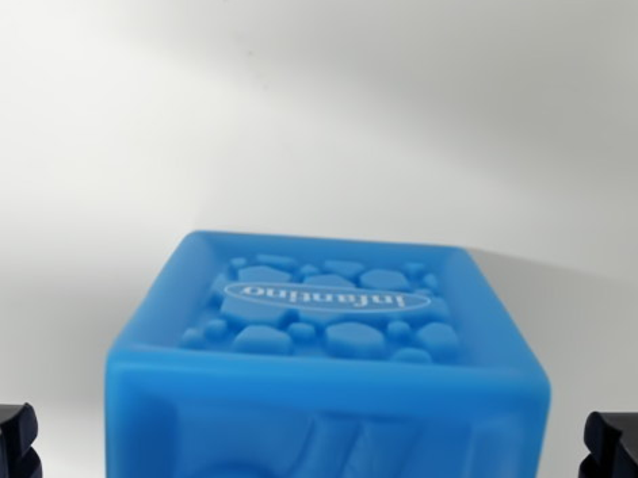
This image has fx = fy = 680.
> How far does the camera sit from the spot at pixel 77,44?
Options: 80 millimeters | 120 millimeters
120 millimeters
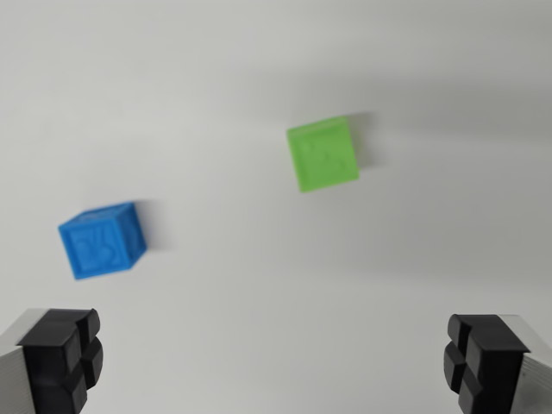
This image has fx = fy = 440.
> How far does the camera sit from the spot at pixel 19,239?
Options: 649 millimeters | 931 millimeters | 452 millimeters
452 millimeters
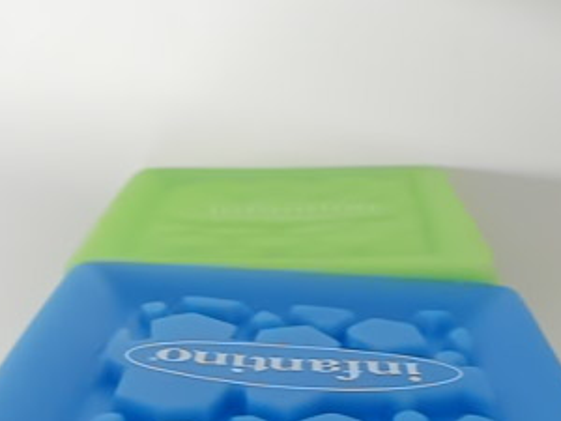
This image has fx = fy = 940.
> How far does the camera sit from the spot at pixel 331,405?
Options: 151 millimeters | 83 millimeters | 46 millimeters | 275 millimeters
83 millimeters
